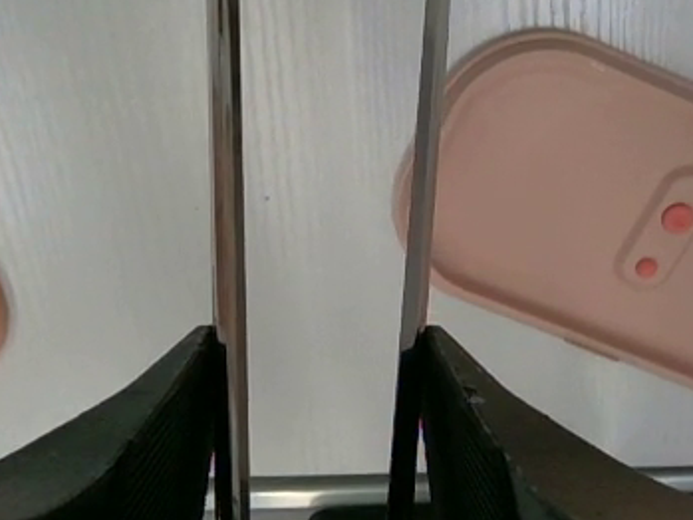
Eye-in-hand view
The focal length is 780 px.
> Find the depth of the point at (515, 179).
That's 27.1 cm.
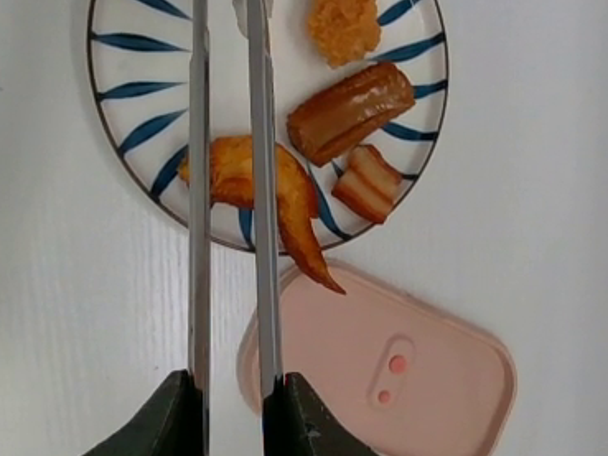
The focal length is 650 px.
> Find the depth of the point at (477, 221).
That's 41.9 cm.
